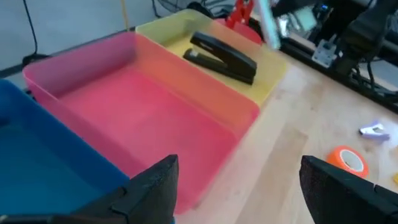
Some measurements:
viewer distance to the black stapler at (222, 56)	48.8 cm
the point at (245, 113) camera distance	36.9 cm
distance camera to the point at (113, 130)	34.6 cm
